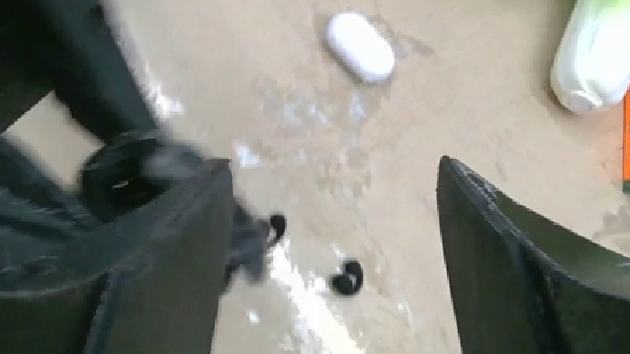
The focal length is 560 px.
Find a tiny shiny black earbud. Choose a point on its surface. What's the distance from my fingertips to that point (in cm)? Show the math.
Where the fingertips would meet: pixel (335, 170), depth ≈ 14.9 cm
Tiny shiny black earbud: pixel (349, 281), depth ≈ 41.3 cm
Ahead = object depth − fingertip depth = 41.3 − 14.9 = 26.4 cm
Right of the fingertips ≈ 0.8 cm
Down from the fingertips ≈ 11.5 cm
Straight-line distance = √(ahead² + right² + down²) = √(26.4² + 0.8² + 11.5²) = 28.8 cm
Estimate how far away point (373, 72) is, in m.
0.459
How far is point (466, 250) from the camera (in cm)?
11.7
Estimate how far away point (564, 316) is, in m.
0.066
